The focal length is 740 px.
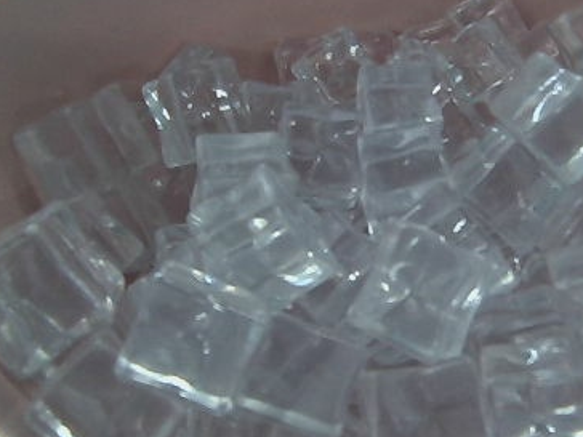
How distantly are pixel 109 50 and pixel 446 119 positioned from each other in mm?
97

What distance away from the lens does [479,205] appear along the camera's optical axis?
0.187 meters

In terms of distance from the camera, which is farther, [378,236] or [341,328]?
[378,236]

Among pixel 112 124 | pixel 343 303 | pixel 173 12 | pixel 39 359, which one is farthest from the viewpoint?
pixel 173 12

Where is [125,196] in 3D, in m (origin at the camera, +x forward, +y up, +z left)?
(0.192, 0.006, 0.041)

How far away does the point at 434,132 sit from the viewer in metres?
0.203

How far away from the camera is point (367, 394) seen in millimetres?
148

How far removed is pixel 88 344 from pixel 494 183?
10.5 cm

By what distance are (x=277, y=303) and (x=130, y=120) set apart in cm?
6.6

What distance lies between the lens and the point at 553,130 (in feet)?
0.610

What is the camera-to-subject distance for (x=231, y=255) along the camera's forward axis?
0.563 ft

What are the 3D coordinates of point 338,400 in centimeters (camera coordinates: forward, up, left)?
(14.4, -3.5, -0.9)

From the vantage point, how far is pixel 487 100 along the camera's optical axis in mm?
213

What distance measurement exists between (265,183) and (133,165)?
0.039m

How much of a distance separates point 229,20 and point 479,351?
132 mm

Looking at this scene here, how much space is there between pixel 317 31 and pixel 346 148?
5.3cm

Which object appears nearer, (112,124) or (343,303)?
(343,303)

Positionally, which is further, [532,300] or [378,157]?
[378,157]

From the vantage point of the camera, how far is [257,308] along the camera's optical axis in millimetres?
150

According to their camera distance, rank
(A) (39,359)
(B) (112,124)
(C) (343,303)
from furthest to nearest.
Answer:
(B) (112,124), (C) (343,303), (A) (39,359)

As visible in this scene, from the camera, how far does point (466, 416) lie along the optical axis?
0.145 m

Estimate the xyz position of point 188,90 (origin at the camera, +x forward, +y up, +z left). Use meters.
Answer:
(0.213, 0.036, 0.029)

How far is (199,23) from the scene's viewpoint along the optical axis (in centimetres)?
22.9
